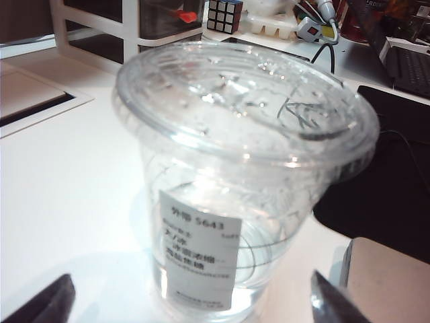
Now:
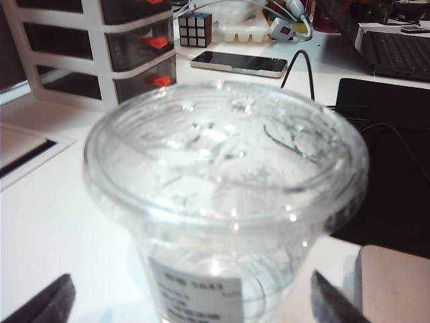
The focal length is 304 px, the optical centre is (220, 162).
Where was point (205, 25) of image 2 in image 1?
[234, 11]
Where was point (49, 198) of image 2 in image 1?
[61, 146]
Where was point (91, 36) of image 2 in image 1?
[124, 0]
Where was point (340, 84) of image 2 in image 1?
[358, 90]
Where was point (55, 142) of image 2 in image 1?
[73, 97]
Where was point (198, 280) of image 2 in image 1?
[202, 217]
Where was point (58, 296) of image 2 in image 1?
on the gripper
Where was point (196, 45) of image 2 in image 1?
[222, 30]
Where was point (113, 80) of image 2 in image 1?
[138, 46]
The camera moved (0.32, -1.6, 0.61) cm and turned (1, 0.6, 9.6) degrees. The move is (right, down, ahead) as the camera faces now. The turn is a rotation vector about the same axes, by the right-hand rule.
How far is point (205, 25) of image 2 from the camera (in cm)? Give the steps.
In image 1: (234, 11)
Lens distortion: small
Corrected for the turn = (234, 11) rotated by (-1, -0.6, -9.6) degrees = (206, 18)
Disparity in y = 18 - 25 = -7 px, too small to triangulate
Depth by eye ≈ 61.9 cm
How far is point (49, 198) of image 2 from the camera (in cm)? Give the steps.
In image 1: (61, 146)
Lens distortion: small
Corrected for the turn = (61, 146) rotated by (-1, -0.6, -9.6) degrees = (57, 178)
Disparity in y = 178 - 198 = -20 px
Pixels from centre = 178 - 162 = 16 px
Depth = (focal length * move down - pixels from centre * move ahead) / disparity = (304 * (-1.6) - 16 * 0.61) / (-20) = (-486.4 - 9.76) / (-20) = -496.16 / (-20) = 24.8 cm
